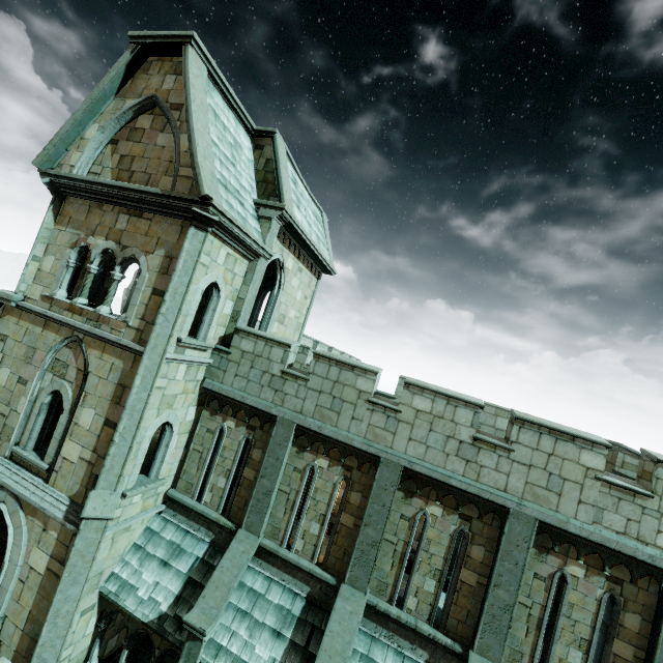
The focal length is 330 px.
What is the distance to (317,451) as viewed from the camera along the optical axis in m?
9.62

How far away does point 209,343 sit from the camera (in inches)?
414

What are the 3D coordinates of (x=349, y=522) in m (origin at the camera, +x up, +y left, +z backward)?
(-5.23, -0.50, -9.07)

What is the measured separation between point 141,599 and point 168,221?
10.3m

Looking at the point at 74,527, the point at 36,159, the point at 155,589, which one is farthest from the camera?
the point at 36,159

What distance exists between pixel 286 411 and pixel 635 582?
352 inches

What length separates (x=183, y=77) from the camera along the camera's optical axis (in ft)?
29.9

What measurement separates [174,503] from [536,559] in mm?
10176

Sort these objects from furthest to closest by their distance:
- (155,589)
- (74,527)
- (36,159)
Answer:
(36,159) → (155,589) → (74,527)

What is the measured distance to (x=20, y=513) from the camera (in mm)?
8656

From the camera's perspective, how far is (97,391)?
8.98m

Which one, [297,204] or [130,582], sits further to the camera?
[297,204]

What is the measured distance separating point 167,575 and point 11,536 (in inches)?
159

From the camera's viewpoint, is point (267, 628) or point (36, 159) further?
point (36, 159)

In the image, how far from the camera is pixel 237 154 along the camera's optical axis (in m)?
11.3

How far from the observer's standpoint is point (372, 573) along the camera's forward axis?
847 cm

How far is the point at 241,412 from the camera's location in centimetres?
1046

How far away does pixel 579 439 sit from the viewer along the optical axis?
25.6ft

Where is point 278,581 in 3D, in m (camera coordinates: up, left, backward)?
(-6.93, 1.48, -9.19)

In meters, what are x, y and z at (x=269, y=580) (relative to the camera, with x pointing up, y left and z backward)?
(-6.89, 1.70, -9.16)

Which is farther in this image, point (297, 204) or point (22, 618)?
point (297, 204)

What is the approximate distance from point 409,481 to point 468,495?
1461 mm

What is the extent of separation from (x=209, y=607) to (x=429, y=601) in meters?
5.48
